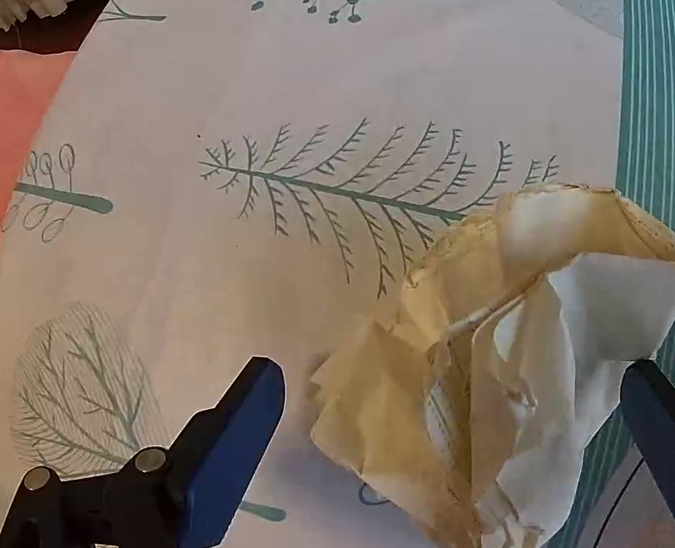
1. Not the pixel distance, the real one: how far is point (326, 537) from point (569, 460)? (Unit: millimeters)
Best guess: 85 millimeters.
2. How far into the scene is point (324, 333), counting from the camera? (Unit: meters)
Point (324, 333) sits about 0.140 meters away.
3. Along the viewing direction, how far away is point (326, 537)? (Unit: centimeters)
Roughly 12.8 centimeters.
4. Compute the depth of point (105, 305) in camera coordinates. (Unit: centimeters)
Around 15.1 centimeters.
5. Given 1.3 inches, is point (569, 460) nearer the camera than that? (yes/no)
no
